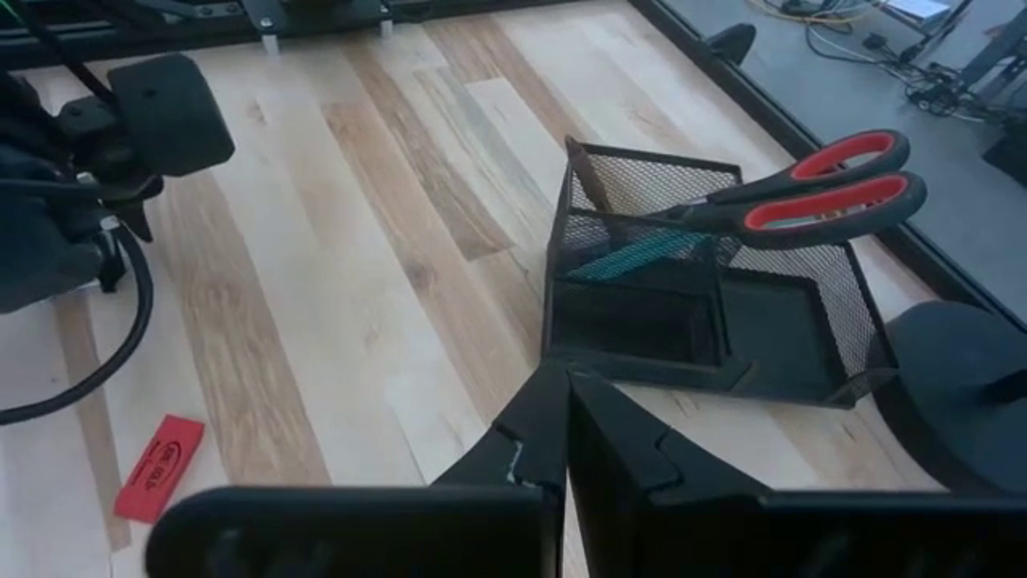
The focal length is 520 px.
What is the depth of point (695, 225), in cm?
27.8
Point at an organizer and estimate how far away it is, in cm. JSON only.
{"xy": [703, 313], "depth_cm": 34.5}
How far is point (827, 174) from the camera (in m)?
0.243
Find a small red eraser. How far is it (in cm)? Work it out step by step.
Location: (145, 496)
Edges: (141, 459), (179, 480)
Apparent span = √((179 - 141)² + (480 - 459)²) = 43 px
Actual span ≈ 2.2 cm
Distance from the camera = focal length · actual span / apparent span = 520 · 2.2 / 43 = 26.6 cm
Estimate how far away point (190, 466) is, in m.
0.265
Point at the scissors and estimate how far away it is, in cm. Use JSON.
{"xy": [822, 203], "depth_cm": 22.2}
